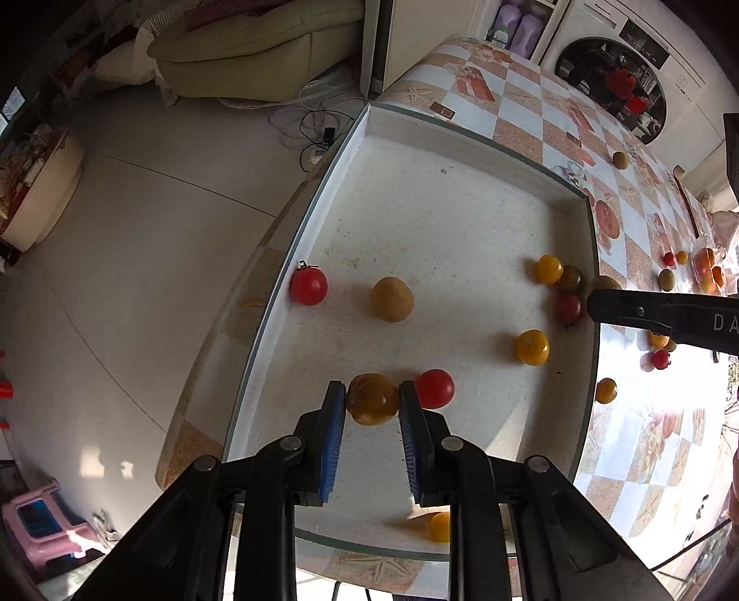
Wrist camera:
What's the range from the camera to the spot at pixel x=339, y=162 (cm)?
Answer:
17.1 centimetres, roughly.
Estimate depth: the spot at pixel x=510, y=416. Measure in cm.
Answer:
Approximately 16.6 centimetres.
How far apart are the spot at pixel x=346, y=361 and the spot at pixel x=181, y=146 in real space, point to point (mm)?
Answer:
Looks like 1348 millimetres.
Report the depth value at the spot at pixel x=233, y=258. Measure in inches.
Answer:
The depth is 31.0 inches.
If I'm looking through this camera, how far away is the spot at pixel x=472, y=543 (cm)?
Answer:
I'd estimate 4.2 centimetres.
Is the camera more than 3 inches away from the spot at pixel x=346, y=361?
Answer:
yes
